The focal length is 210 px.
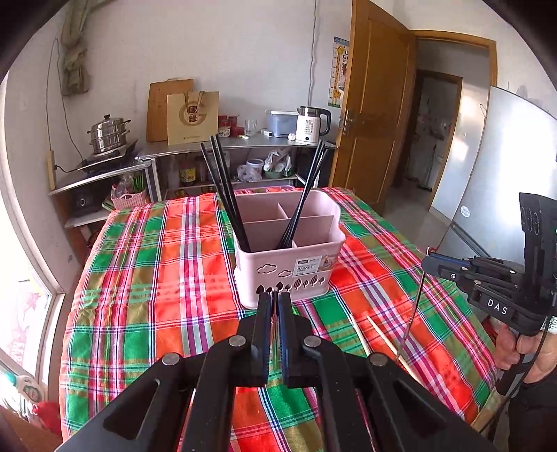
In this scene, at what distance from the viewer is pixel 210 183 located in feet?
4.75

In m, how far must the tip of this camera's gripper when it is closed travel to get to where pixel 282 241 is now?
0.17

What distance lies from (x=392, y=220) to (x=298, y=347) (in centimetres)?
234.5

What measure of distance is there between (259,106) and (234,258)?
4.643 feet

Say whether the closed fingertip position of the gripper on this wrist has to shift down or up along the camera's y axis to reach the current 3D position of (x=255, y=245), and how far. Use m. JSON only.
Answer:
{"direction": "up", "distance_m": 0.032}

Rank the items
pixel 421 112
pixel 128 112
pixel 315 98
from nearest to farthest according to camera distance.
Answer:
pixel 128 112 → pixel 315 98 → pixel 421 112

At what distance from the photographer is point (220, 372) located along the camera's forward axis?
0.06 m

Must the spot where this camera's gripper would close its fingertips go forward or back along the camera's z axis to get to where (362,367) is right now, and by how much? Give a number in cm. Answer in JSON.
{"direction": "back", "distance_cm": 6.3}

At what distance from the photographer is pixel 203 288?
12.97 inches

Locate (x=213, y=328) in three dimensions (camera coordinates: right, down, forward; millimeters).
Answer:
(-88, 120, 276)

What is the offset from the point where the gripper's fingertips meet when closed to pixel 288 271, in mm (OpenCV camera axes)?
(17, 4, 158)

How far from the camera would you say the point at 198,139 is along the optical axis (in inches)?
44.63

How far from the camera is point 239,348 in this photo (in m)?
0.07

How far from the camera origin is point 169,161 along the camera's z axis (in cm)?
124.8

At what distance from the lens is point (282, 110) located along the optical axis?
142.1cm

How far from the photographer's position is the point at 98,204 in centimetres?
98.5

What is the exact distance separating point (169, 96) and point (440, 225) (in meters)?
3.04

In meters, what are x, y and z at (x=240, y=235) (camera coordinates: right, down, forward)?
(-0.044, -0.010, 0.261)

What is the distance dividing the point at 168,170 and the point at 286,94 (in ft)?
3.42

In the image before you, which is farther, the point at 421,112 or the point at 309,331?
the point at 421,112

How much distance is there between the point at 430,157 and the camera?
2924 mm

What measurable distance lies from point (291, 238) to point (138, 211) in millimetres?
454

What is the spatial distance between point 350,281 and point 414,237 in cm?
196.0

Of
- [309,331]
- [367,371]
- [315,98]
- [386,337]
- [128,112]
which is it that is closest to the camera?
[367,371]

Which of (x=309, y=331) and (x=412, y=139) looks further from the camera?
(x=412, y=139)

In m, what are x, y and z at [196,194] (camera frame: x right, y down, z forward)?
(-0.606, -0.367, 1.516)

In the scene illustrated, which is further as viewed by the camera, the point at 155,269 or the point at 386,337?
the point at 155,269
